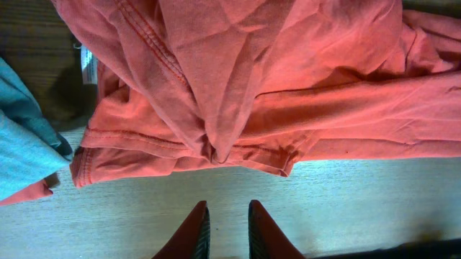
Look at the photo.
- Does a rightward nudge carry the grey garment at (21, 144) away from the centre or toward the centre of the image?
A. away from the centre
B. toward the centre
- B
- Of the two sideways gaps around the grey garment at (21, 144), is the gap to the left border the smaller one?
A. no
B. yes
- B
